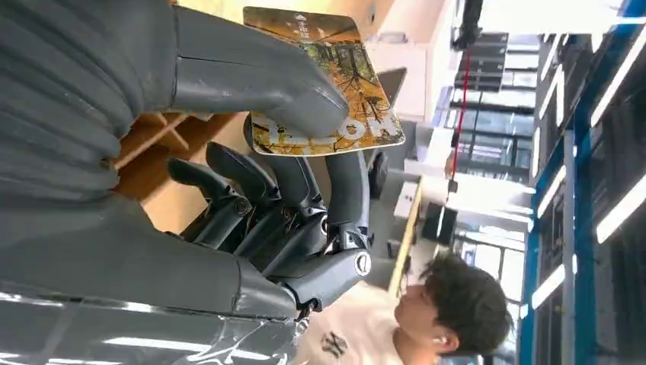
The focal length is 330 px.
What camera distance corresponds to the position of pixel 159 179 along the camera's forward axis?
264mm
